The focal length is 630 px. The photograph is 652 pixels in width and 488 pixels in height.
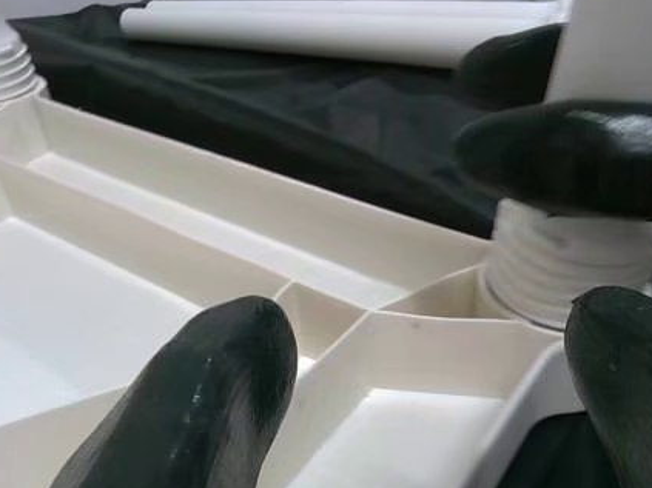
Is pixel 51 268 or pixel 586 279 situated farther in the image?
pixel 51 268

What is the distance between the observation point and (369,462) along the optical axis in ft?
0.582

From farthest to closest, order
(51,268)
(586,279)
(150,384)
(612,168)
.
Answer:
(51,268) > (586,279) > (612,168) > (150,384)

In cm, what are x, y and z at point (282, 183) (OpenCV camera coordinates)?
(-1.8, -2.5, 27.4)

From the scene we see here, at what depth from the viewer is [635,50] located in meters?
0.138

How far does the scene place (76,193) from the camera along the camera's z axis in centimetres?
28.5

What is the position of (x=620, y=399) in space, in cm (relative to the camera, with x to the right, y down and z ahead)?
(3.9, 2.1, 8.0)

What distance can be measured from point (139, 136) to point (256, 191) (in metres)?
0.075

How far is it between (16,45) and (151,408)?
0.323 m

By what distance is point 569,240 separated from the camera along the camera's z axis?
0.169 m

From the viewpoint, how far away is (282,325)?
0.098 m

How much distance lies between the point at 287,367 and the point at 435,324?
0.328 feet

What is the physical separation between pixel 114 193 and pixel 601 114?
0.874 ft

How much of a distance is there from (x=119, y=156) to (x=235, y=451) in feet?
0.954

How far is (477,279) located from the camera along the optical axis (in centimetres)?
21.2

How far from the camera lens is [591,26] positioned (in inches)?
5.63

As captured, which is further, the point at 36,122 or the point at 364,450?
the point at 36,122

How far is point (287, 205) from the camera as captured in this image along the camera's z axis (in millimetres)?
278

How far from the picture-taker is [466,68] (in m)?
0.199

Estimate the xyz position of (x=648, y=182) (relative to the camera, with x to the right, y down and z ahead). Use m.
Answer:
(0.067, -0.013, 0.125)

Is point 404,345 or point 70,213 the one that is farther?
point 70,213

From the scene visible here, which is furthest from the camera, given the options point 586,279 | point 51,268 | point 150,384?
point 51,268

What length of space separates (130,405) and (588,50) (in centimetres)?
12.9
